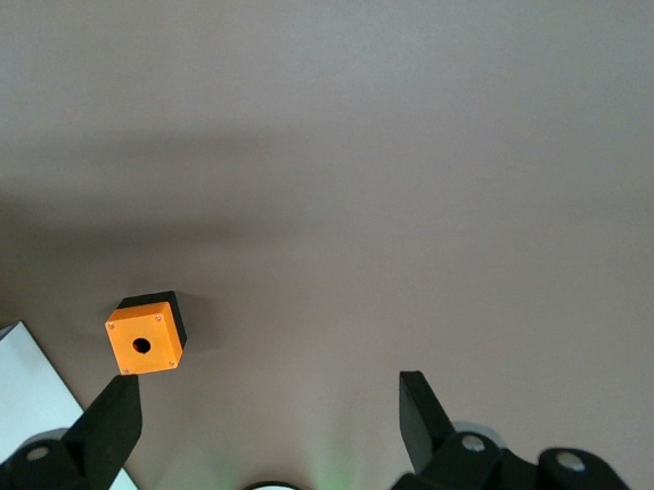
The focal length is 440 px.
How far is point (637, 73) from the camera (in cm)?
52.2
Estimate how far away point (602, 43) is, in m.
0.51
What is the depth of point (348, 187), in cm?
55.2
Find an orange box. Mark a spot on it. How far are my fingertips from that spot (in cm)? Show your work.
Where the fingertips would meet: pixel (269, 378), depth ≈ 16.4 cm
Orange box: pixel (145, 329), depth ≈ 53.0 cm
Forward = object depth - fingertip depth = 53.0 - 16.4 = 36.6 cm
Right of the fingertips ≈ -17.4 cm
Down from the fingertips ≈ 7.5 cm
Straight-line distance = sqrt(forward^2 + right^2 + down^2) = sqrt(36.6^2 + (-17.4)^2 + 7.5^2) = 41.2 cm
